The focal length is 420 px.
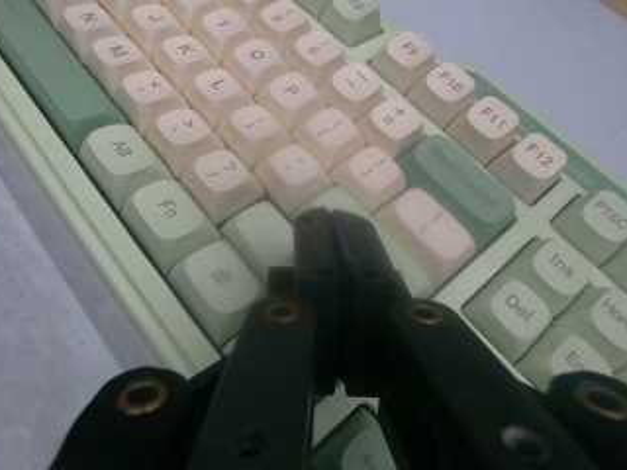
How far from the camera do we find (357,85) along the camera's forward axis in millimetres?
139

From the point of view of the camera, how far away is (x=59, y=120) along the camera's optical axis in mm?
117

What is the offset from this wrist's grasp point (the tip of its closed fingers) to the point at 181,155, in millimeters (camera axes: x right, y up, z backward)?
(-39, 26, -6)

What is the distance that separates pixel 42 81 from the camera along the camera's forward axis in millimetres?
118

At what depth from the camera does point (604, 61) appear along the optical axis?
25.7cm

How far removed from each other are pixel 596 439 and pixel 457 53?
0.709ft

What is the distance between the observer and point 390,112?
136 mm

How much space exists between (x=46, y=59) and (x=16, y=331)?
0.265ft

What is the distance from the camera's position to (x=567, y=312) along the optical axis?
119 millimetres

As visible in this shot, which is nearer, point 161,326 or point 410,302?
point 410,302

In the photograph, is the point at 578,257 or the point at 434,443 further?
the point at 578,257

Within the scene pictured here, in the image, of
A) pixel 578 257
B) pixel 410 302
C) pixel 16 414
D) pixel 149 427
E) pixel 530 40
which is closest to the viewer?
pixel 149 427

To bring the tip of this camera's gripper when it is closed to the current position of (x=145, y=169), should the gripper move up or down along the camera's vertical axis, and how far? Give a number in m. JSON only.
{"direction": "up", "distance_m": 0.021}

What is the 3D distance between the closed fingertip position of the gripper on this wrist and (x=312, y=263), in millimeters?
31

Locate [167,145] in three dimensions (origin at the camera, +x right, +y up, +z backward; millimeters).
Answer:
(-41, 25, -117)

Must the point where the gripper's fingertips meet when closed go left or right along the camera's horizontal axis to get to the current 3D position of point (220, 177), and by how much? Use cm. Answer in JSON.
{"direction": "left", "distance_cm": 2.8}

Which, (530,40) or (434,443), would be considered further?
(530,40)

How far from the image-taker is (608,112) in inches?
9.08

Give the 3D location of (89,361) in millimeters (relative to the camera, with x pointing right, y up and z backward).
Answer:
(-60, -34, -109)

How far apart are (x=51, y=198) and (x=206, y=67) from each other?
0.204 feet

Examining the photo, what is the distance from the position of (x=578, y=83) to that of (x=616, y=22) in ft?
0.29

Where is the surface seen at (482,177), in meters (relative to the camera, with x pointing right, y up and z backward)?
(0.050, 0.017, -0.129)

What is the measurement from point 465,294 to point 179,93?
10.5cm

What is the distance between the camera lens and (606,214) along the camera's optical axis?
0.13 metres

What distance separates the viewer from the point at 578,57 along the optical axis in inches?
9.96

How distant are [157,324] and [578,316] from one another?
4.30 inches

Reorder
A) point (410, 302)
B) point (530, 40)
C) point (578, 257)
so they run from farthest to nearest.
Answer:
point (530, 40) > point (578, 257) > point (410, 302)
